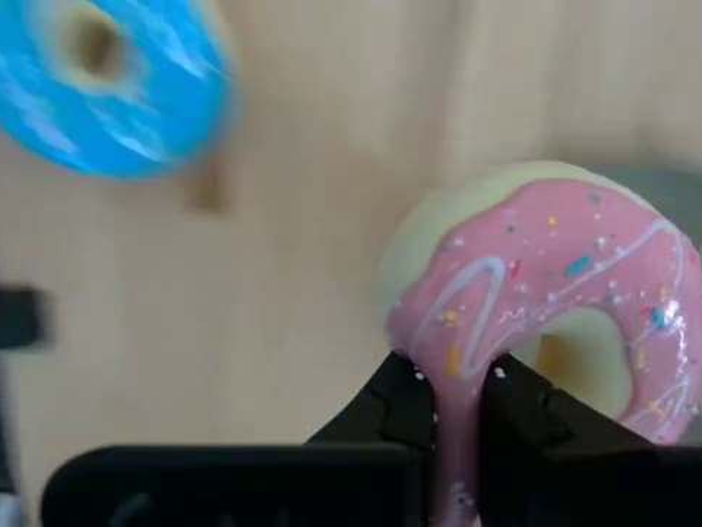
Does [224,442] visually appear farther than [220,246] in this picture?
Yes

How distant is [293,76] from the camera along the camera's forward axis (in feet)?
0.640

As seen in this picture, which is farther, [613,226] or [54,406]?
[54,406]

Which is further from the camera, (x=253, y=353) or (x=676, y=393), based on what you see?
(x=253, y=353)

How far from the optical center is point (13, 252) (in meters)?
0.203

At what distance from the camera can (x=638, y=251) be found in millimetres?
84

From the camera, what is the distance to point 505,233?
8.3 cm

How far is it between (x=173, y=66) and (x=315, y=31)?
5.8 centimetres

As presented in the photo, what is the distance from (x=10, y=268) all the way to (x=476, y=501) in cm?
20.6

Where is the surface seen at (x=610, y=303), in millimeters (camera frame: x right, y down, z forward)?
(49, 8, 86)

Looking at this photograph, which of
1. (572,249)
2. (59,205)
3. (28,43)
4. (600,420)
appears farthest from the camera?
(59,205)

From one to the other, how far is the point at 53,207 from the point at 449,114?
0.168m

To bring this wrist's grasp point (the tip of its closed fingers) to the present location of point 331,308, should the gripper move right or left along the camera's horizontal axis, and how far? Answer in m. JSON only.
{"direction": "left", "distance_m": 0.030}

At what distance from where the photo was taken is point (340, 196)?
212 mm

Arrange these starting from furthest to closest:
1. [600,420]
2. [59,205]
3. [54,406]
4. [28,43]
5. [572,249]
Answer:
1. [54,406]
2. [59,205]
3. [28,43]
4. [572,249]
5. [600,420]

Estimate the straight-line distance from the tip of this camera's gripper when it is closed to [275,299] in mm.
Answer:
128

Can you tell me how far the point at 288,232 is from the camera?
21.5 cm

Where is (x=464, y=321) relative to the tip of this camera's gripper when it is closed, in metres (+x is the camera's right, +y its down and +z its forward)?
(-0.001, -0.009, -0.026)

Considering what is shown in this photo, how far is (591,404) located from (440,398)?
0.040 metres

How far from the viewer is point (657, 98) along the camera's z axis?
8.45 inches

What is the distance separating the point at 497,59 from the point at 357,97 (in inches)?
2.52

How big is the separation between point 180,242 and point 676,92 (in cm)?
24.2

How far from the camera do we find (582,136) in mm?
216

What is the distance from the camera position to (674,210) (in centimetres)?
23.3

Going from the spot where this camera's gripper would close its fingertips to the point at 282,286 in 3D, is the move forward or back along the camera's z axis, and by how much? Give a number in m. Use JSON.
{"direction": "forward", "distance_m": 0.114}

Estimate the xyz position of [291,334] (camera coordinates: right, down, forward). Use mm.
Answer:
(-28, 34, 230)

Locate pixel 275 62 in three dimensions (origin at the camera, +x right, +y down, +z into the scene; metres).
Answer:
(-0.030, -0.080, 0.193)
